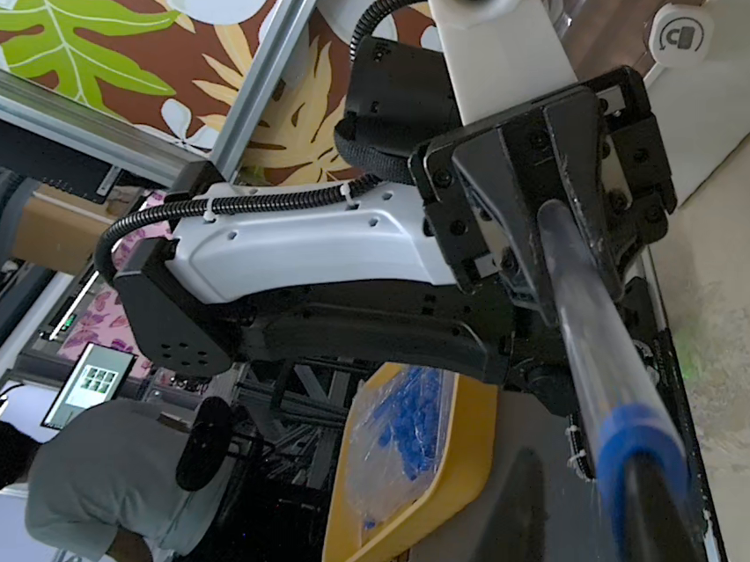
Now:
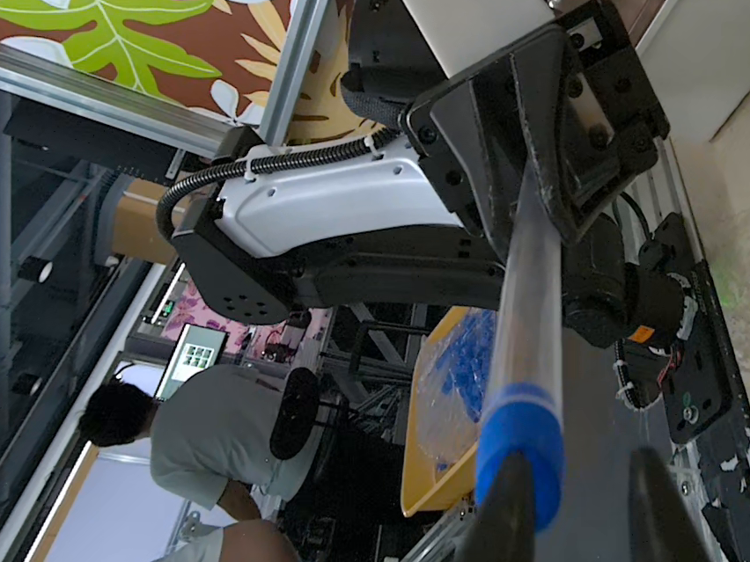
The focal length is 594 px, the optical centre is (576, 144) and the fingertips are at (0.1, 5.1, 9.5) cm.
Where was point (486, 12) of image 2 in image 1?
[515, 63]
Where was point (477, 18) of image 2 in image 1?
[506, 68]
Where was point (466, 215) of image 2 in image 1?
[462, 269]
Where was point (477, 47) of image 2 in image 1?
[501, 98]
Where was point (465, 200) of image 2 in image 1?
[467, 252]
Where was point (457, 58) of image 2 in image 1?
[477, 106]
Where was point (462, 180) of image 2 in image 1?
[469, 230]
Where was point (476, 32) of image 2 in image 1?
[503, 82]
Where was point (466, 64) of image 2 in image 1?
[486, 113]
